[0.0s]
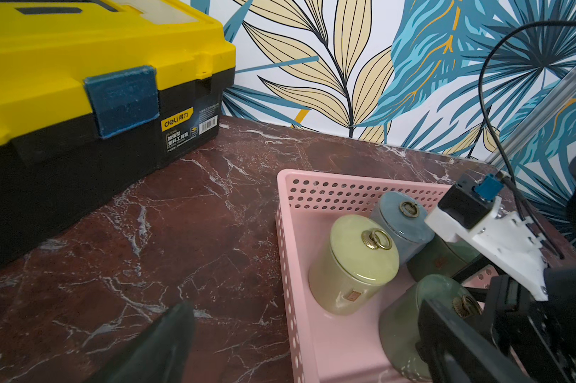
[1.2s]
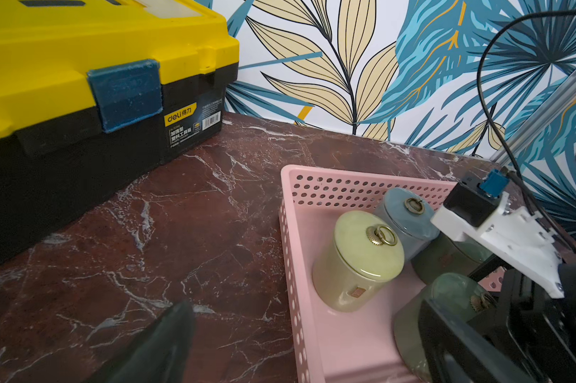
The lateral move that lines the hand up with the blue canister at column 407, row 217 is 5.0 inches to the right.
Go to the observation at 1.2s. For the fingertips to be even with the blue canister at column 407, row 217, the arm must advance 7.1 inches.
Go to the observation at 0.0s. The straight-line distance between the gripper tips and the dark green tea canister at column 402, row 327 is 8.4 inches.
